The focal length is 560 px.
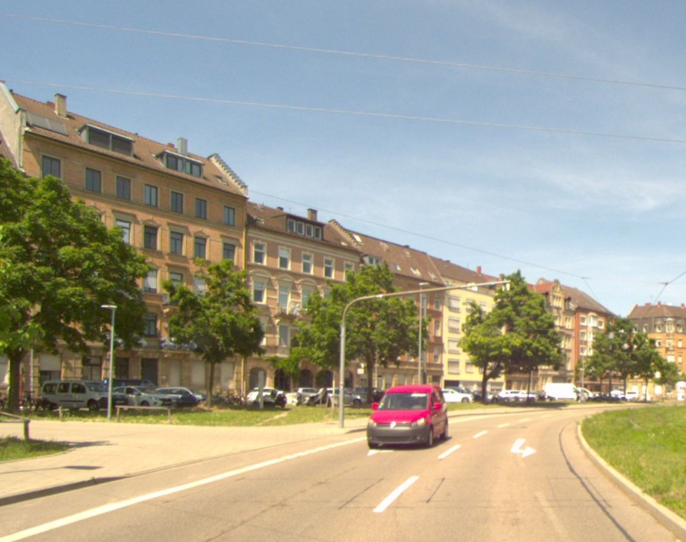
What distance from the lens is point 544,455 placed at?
43.0 ft

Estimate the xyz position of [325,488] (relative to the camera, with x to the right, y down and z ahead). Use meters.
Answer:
(-0.30, 3.75, 9.57)

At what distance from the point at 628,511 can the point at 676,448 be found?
734cm

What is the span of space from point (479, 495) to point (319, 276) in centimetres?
5126

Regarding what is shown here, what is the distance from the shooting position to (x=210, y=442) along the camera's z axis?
17.7 meters

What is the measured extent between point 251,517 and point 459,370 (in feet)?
218

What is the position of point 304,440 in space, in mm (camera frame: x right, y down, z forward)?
(-1221, 5711, 19072)

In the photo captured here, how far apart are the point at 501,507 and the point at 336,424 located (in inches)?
753

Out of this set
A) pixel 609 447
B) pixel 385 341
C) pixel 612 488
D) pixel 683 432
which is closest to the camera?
pixel 612 488

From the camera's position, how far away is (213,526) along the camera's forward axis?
282 inches

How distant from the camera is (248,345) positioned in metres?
34.0

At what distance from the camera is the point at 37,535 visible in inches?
291

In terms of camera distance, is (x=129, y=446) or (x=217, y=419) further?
(x=217, y=419)

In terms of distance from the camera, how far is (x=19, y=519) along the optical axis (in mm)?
8498

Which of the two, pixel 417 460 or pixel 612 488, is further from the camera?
pixel 417 460

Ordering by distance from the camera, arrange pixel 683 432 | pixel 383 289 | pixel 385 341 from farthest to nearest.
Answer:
1. pixel 383 289
2. pixel 385 341
3. pixel 683 432

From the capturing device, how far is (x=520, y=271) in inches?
2035

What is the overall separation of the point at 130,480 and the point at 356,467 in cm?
436

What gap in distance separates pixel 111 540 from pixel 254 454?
8.88 m

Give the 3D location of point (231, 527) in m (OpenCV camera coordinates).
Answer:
(-1.39, 3.23, 7.11)

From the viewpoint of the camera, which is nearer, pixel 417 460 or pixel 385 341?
pixel 417 460

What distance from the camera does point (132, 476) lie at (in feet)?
39.3

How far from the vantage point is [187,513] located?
26.7 ft
